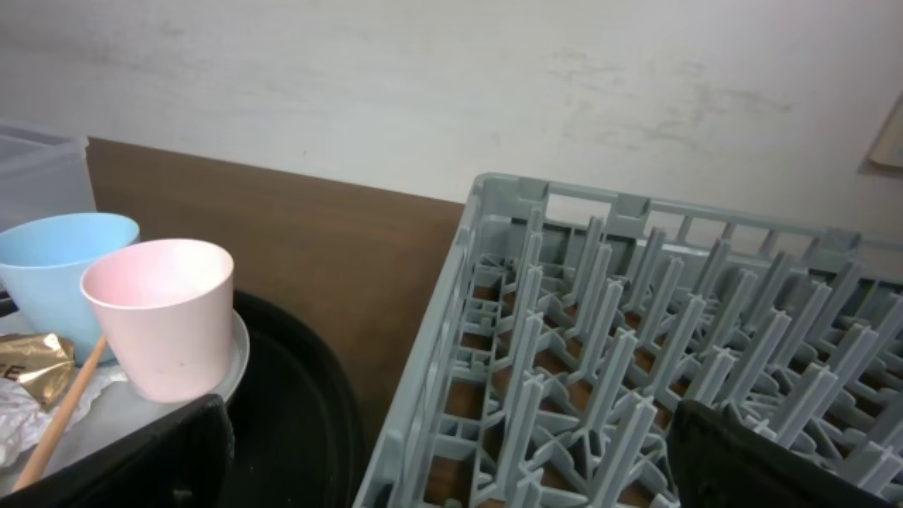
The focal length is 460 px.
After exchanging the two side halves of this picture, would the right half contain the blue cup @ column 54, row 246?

Yes.

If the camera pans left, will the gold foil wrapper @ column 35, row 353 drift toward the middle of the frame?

Yes.

